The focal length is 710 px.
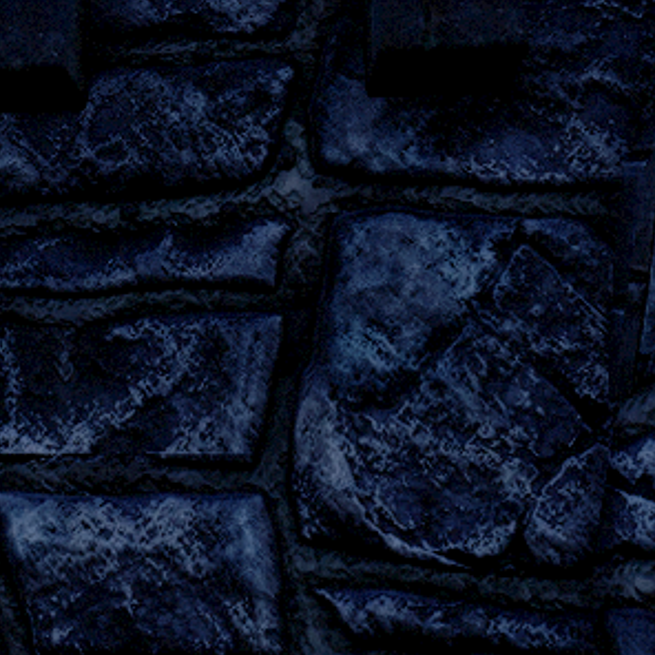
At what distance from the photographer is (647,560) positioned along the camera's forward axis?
4.97ft

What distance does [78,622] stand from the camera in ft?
5.08

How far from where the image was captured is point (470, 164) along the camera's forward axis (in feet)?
5.57

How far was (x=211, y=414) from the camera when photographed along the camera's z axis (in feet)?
5.27

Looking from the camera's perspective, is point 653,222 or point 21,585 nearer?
point 21,585

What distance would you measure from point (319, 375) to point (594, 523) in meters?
0.65

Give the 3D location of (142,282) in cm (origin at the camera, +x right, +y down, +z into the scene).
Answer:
(-44, -11, 162)

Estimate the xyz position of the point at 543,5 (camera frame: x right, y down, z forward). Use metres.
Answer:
(0.50, -0.78, 1.75)

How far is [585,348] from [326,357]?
564 millimetres

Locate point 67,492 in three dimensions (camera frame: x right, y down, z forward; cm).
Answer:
(-59, 37, 157)

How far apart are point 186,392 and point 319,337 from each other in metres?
0.33

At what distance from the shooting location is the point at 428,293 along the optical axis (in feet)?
5.47

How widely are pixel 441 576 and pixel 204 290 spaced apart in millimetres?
799

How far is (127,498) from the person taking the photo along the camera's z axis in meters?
1.58

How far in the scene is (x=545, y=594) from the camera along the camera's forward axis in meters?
1.63

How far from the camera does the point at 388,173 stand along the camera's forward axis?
168 cm

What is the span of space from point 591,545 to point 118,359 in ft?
3.59

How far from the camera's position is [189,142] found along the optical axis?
1654 millimetres

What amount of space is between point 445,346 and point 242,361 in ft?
1.50

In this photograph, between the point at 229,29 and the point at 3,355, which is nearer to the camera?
the point at 3,355
